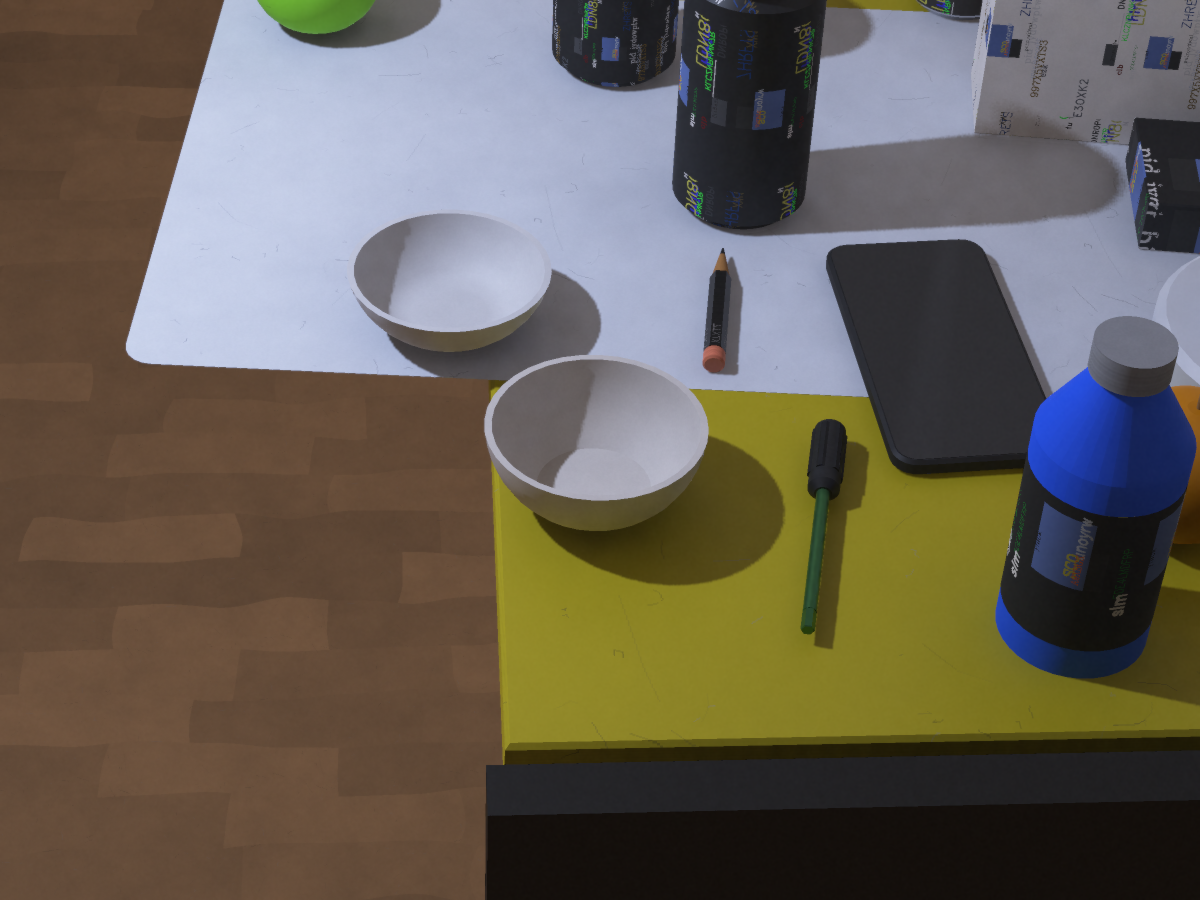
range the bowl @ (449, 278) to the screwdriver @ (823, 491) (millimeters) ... 215
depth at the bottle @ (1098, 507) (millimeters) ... 869
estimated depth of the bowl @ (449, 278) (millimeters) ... 1095
